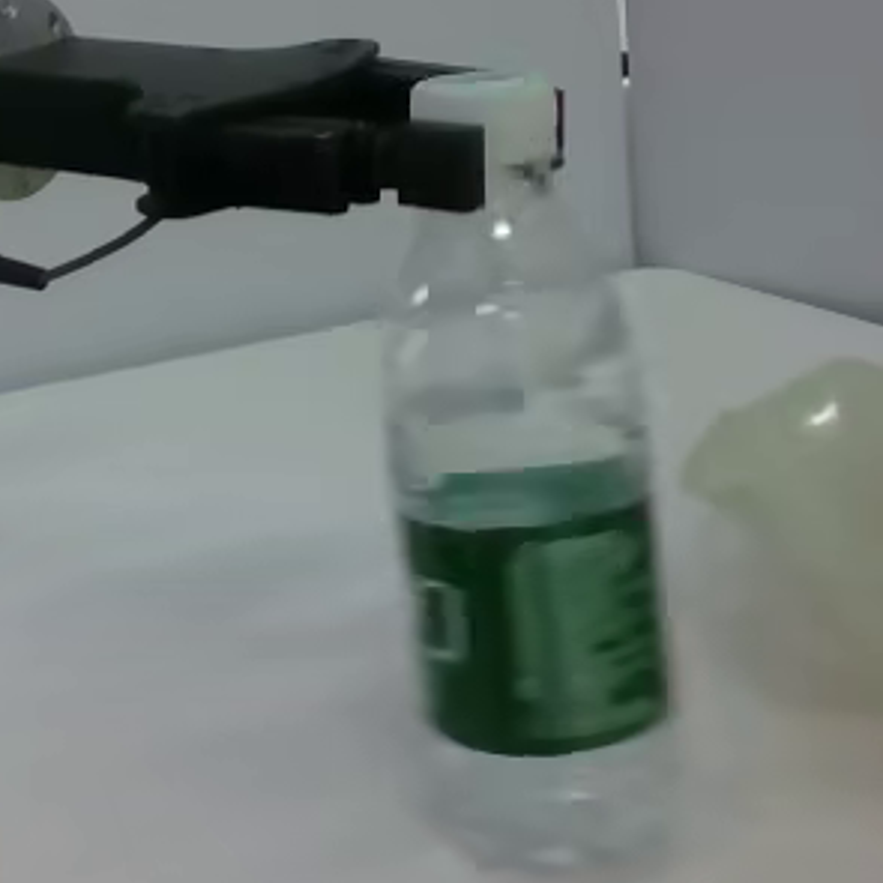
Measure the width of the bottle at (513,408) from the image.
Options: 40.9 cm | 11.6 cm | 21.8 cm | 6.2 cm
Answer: 6.2 cm
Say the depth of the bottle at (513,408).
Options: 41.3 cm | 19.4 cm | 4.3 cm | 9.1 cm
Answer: 41.3 cm
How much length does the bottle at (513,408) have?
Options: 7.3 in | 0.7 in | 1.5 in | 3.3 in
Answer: 7.3 in
